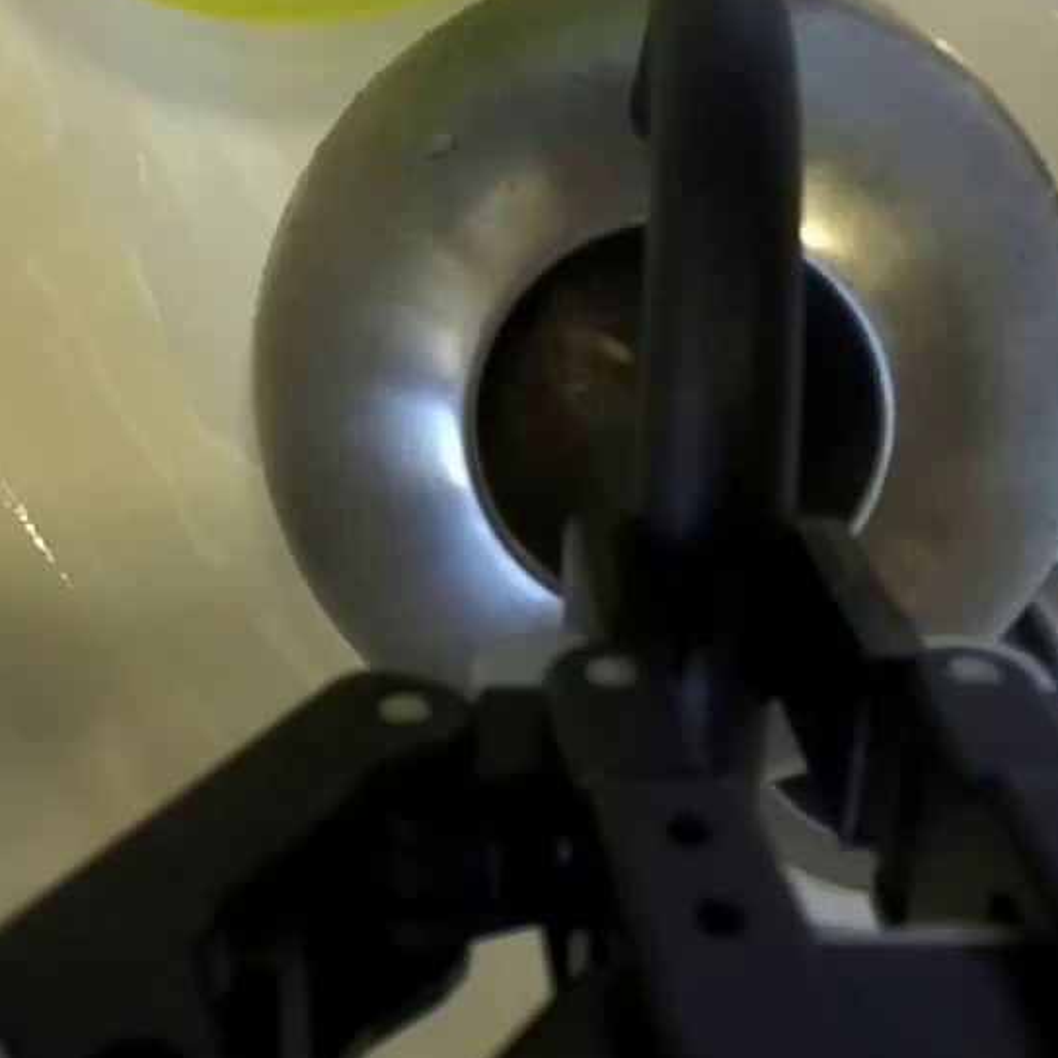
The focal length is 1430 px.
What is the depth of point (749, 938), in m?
0.086
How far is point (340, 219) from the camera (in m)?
0.222
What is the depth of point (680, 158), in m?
0.157
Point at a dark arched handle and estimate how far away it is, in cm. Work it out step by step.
Position in the image: (714, 94)
Endpoints: (646, 247), (798, 244)
Size in the image = sqrt((798 - 646)^2 + (247 - 244)^2) = 152 px
True size: about 1.6 cm
Distance = focal length * true size / size in the image = 1430 * 1.6 / 152 = 15.1 cm
